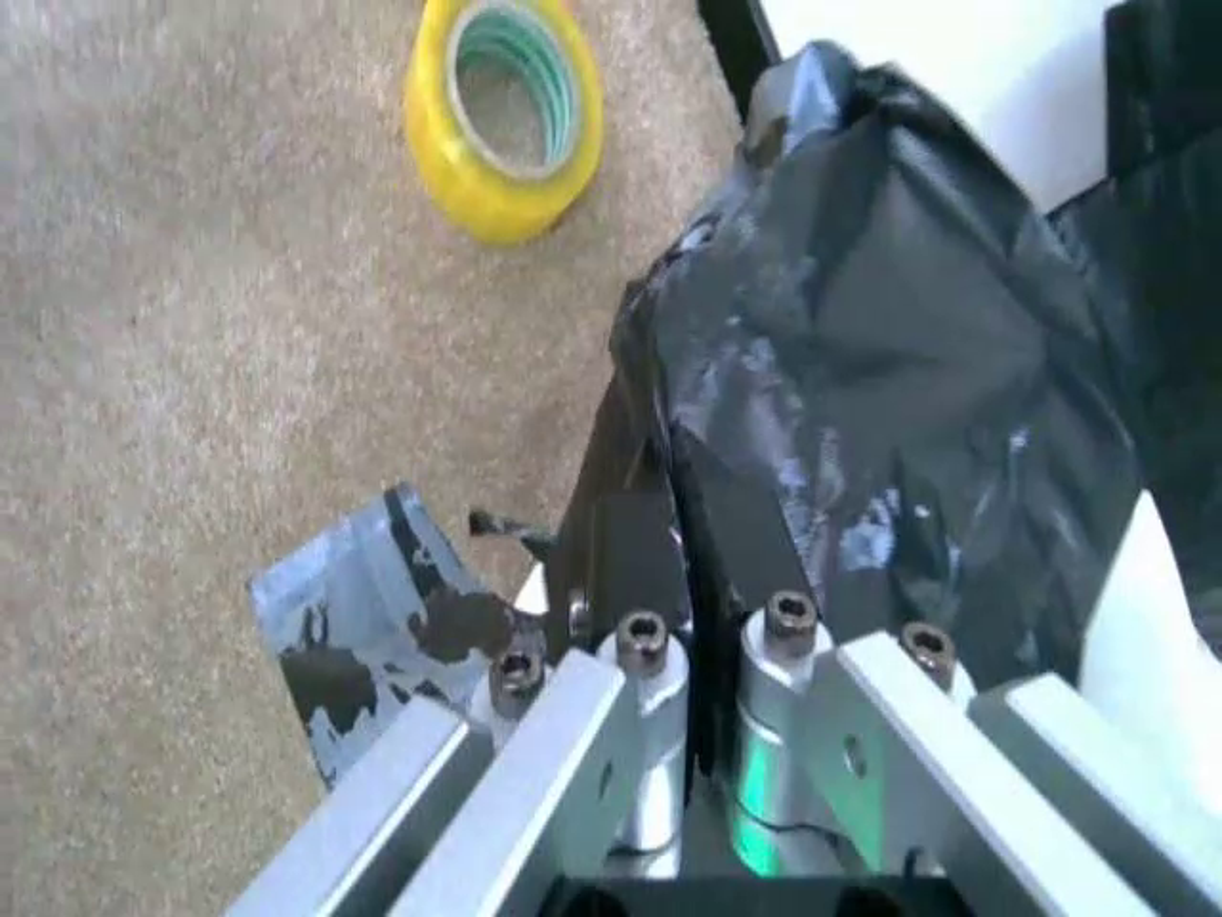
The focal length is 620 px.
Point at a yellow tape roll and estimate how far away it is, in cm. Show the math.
Position in the image: (503, 201)
Edges: (405, 121), (602, 121)
Size in the image = 602 - 405 = 197 px
Real size ≈ 12.8 cm
Depth = focal length * real size / size in the image = 620 * 12.8 / 197 = 40.3 cm
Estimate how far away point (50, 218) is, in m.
0.300
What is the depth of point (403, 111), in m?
0.392
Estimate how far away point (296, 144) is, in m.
0.356
